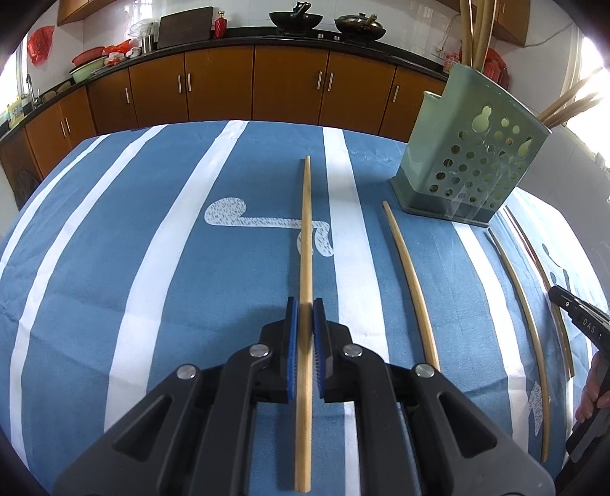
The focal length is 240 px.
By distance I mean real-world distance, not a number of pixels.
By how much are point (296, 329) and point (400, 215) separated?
152mm

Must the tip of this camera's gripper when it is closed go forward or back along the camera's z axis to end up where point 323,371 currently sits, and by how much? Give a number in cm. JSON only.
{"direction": "back", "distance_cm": 6.2}

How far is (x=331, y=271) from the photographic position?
151 mm

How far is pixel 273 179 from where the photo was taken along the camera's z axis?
0.677 feet

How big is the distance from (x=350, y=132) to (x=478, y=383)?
32.6 cm

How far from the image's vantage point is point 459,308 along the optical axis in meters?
0.142

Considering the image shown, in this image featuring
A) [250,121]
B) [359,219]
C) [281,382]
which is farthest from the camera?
[250,121]

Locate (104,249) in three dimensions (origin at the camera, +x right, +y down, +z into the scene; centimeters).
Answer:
(-15.8, 0.0, 13.5)

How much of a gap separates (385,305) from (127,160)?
1.025 feet

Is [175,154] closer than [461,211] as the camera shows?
No

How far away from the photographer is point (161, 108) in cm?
99.2

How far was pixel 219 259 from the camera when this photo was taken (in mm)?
146

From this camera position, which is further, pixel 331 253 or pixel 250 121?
pixel 250 121

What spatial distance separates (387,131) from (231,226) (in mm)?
1416

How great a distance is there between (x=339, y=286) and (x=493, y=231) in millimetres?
219

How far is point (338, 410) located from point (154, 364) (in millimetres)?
100

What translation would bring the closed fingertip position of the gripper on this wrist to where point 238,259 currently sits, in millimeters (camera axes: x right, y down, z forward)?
(-43, -28, 17)

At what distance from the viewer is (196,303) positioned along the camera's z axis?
4.89 inches

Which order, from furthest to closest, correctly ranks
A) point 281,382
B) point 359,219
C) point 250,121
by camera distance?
1. point 250,121
2. point 359,219
3. point 281,382

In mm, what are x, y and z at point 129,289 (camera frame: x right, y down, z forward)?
(-115, 26, 121)

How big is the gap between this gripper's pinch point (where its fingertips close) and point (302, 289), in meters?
0.012

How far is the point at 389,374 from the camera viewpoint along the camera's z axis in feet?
0.205

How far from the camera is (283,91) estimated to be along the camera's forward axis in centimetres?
104.6

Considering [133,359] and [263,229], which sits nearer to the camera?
[133,359]

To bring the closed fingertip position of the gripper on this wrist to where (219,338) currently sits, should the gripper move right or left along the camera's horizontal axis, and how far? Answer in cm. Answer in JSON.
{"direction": "left", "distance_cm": 4.5}

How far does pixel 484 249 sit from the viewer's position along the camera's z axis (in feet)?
0.615

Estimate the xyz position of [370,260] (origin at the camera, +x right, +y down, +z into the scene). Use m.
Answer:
(0.046, 0.008, 0.160)
